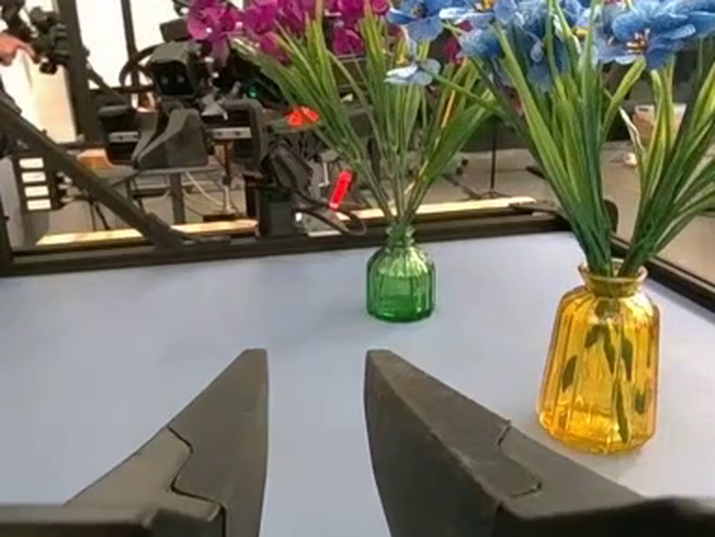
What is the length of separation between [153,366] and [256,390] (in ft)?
1.43

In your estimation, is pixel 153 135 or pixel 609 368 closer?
pixel 609 368

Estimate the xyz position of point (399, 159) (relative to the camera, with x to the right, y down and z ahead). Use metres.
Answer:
(0.033, -0.090, 0.511)

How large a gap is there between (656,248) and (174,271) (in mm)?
526

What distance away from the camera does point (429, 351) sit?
1.671ft

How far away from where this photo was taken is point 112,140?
0.62m

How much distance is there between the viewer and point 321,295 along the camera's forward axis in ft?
2.05

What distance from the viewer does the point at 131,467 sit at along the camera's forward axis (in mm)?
61

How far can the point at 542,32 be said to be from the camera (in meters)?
0.28

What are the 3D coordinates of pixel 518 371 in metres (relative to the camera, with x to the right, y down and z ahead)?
(0.121, 0.079, 0.480)

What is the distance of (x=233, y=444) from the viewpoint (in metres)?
0.07

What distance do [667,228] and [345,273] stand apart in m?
0.39

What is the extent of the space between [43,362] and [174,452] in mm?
501

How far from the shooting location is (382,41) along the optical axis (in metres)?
0.47

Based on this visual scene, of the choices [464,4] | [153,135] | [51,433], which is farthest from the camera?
[153,135]

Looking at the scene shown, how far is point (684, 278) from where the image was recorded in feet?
2.03

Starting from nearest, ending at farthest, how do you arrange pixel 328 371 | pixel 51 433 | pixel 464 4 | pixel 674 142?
pixel 464 4, pixel 674 142, pixel 51 433, pixel 328 371

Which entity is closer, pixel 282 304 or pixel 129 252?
pixel 282 304

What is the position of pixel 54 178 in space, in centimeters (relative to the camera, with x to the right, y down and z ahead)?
(-39.7, -11.9, 74.7)

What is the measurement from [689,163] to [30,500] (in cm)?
40.7

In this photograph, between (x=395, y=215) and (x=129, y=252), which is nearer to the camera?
(x=395, y=215)

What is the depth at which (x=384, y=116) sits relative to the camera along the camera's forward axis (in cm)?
49.1

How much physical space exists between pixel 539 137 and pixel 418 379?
244 millimetres
